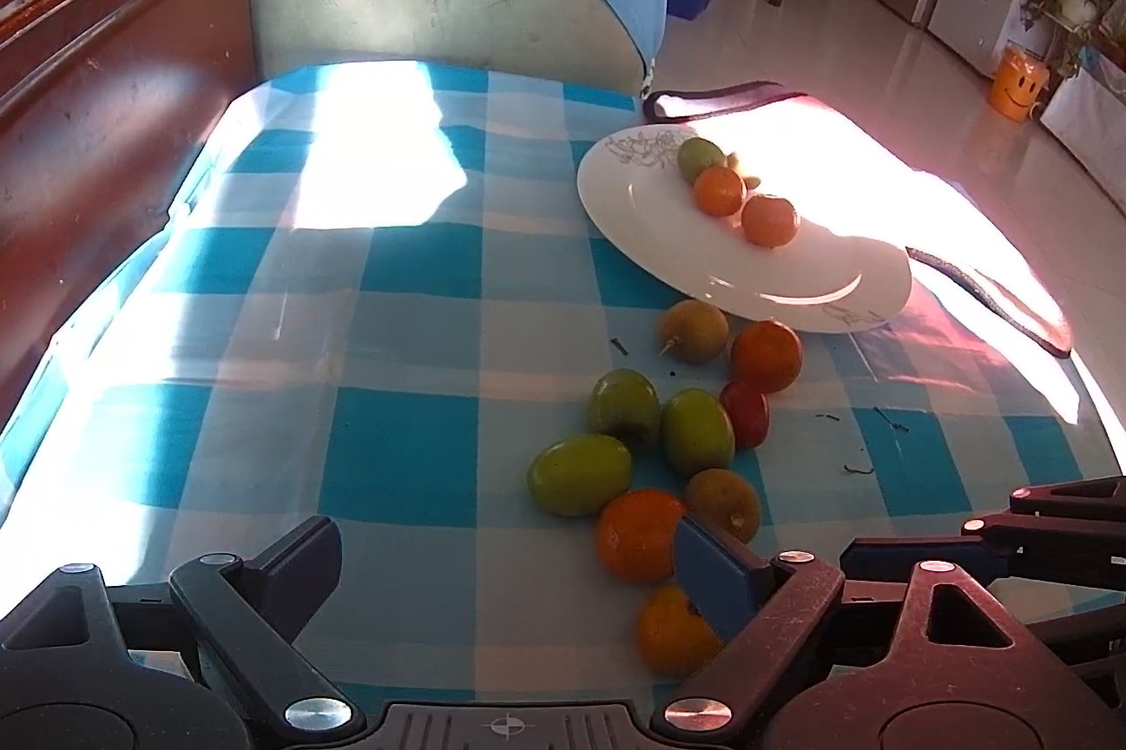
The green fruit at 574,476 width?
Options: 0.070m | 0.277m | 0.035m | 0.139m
0.035m

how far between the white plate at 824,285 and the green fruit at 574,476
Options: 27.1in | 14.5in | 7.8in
7.8in

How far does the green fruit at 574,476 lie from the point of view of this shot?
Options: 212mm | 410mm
212mm

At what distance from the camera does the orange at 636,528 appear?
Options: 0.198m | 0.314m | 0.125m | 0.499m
0.198m

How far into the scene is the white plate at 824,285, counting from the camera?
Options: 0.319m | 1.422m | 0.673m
0.319m

